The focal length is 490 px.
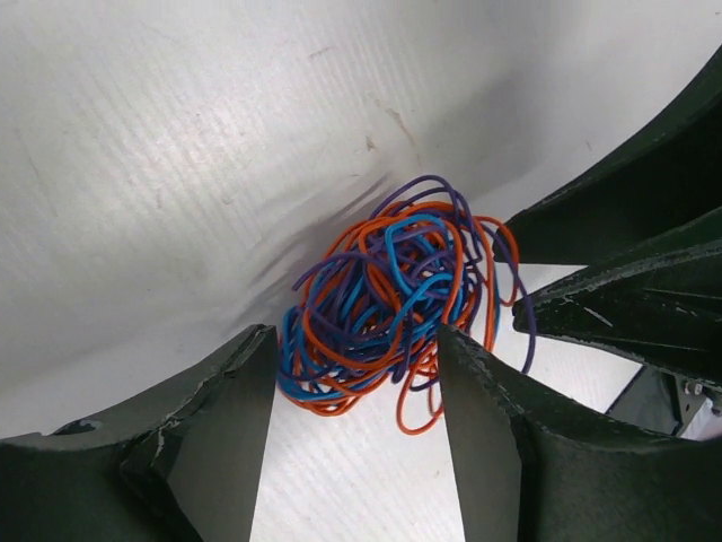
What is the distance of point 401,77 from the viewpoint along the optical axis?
183mm

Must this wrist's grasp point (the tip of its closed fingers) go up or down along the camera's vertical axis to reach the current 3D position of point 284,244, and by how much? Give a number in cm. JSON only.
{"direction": "up", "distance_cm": 2.9}

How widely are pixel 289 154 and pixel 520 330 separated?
97mm

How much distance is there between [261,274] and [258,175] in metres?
0.033

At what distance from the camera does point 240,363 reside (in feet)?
0.356

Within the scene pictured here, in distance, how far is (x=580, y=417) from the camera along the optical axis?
7.9 centimetres

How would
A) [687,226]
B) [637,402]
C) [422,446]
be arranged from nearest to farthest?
[687,226] → [422,446] → [637,402]

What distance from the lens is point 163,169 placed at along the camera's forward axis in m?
0.142

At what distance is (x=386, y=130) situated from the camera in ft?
0.604

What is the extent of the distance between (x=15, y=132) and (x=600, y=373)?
12.36 inches

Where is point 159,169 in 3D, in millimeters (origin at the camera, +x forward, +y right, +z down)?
(142, -58, -29)

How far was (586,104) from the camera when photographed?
0.250 metres

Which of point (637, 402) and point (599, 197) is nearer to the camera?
point (599, 197)

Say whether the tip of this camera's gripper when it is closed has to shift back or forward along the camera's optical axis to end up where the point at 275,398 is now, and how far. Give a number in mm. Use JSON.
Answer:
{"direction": "forward", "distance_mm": 27}

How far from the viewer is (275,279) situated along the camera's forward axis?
168mm

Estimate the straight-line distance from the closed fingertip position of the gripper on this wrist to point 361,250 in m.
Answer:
0.031

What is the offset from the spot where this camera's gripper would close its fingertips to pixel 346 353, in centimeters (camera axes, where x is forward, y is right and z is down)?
(1.3, -0.3, 0.7)

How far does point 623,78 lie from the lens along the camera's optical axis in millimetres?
265

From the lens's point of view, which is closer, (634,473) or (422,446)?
(634,473)

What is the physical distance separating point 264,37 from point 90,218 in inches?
2.97

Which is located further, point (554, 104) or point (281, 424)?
point (554, 104)

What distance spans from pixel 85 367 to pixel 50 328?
1.5 cm

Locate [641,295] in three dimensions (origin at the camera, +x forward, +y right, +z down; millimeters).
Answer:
(148, 85, 7)

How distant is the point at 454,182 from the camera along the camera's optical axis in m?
0.208

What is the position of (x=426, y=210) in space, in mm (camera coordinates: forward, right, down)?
(176, 24, -22)

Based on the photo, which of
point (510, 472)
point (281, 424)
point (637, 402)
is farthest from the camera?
point (637, 402)

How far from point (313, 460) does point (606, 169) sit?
0.509 ft
